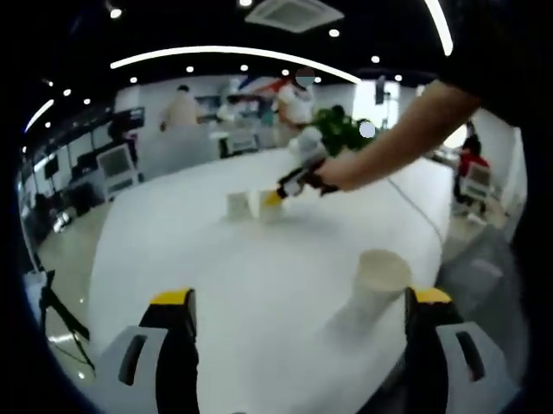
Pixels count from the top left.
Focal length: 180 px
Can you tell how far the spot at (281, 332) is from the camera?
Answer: 21.9cm
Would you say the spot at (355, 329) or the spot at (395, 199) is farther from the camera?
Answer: The spot at (395, 199)
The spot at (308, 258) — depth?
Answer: 35.7cm
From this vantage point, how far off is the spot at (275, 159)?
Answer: 107.4cm
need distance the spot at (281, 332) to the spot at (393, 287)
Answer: 16.2cm
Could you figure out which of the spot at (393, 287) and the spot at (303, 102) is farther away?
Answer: The spot at (303, 102)
